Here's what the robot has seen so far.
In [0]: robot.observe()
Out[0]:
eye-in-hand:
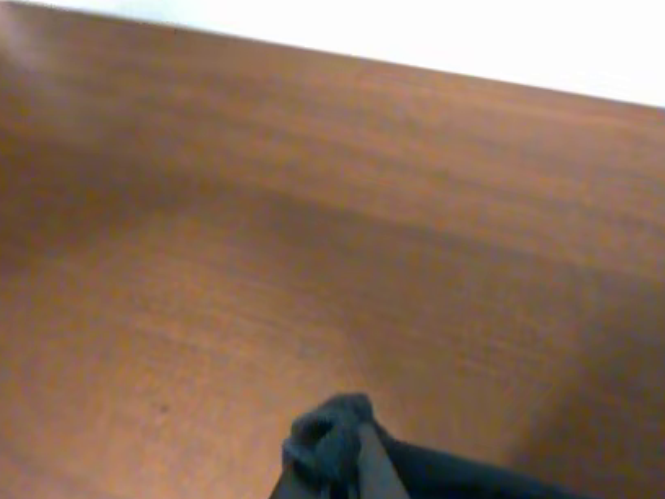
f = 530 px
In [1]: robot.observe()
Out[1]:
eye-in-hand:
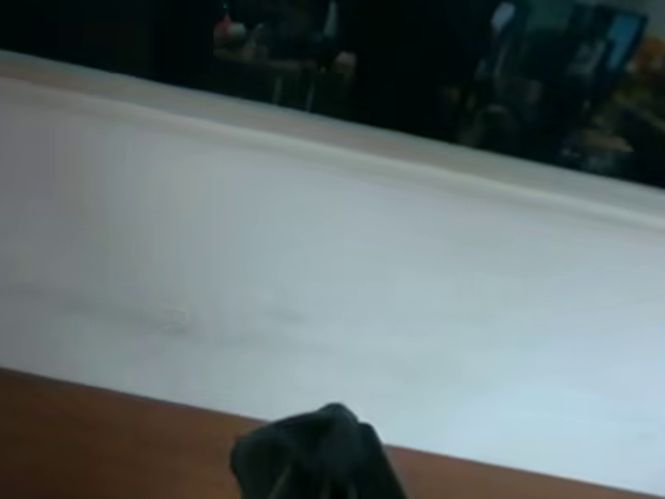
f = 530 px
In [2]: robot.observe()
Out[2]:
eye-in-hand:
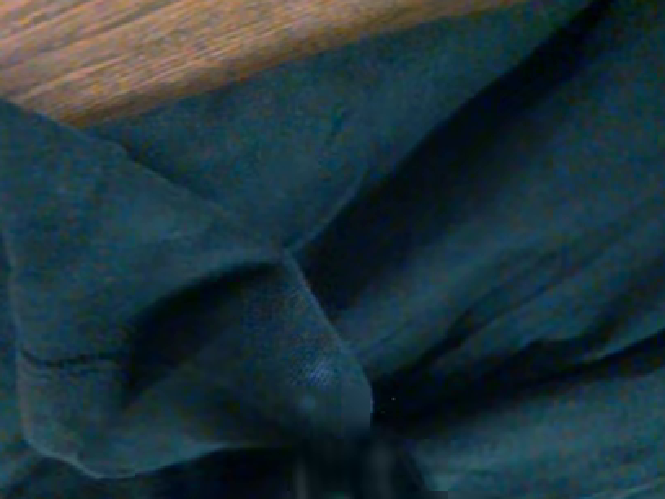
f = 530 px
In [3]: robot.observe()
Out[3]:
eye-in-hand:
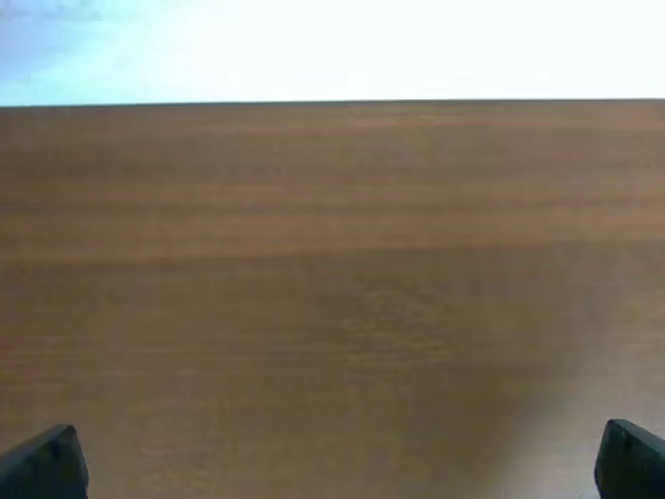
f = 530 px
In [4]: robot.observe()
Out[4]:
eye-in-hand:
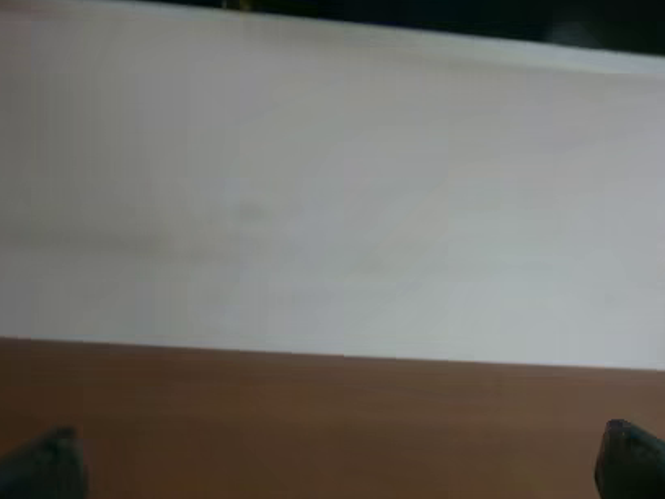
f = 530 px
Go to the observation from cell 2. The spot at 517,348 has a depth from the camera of 5 inches.
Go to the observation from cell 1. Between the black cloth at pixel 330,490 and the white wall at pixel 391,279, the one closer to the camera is the black cloth.
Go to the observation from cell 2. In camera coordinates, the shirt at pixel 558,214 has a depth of 5 inches.
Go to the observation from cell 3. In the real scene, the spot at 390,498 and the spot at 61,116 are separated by 17 inches, point to point.
